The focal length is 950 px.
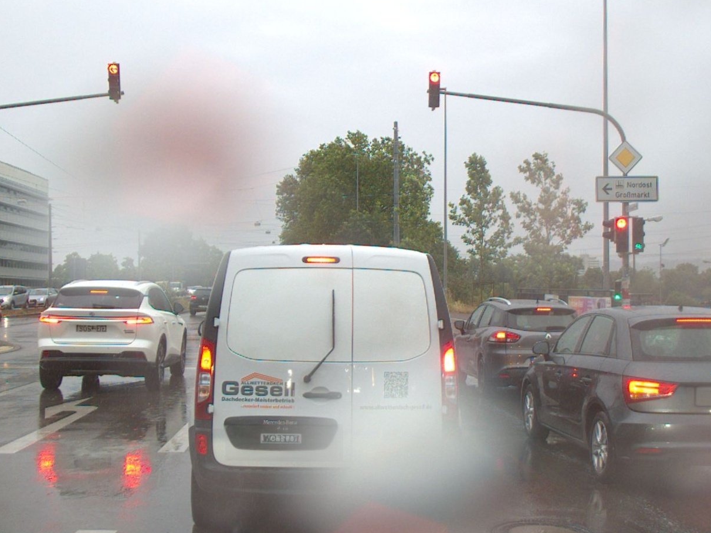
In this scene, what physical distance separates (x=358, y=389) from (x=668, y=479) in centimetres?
294

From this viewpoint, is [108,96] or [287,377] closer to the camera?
[287,377]

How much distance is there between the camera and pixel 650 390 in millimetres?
7376

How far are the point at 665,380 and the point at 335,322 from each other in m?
3.04

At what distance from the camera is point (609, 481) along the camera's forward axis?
24.7 ft

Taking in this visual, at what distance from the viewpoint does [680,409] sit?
7.26 m

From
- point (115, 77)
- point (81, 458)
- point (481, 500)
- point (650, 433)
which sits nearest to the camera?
point (481, 500)

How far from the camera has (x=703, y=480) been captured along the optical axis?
278 inches

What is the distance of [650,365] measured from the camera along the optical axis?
7405 mm

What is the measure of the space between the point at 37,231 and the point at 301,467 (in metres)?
9.66

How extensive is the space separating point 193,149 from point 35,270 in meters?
9.03

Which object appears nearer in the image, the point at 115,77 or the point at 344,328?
the point at 344,328

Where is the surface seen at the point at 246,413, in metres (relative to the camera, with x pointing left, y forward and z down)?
(0.66, 5.69, 0.84)

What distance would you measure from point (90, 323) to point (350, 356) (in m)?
9.23

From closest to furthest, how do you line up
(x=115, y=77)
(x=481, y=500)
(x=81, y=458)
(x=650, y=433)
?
(x=481, y=500)
(x=650, y=433)
(x=81, y=458)
(x=115, y=77)

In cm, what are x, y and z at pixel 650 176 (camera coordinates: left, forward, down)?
(-721, 2326, -209)

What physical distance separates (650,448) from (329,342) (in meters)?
2.97

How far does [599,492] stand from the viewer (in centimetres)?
751

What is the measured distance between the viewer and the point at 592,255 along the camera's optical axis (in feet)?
76.7

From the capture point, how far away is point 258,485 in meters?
5.61

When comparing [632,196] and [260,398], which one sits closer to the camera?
[260,398]

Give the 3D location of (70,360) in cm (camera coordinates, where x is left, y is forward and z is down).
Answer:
(422, 1399, 133)

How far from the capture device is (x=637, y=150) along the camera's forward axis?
23.3 metres
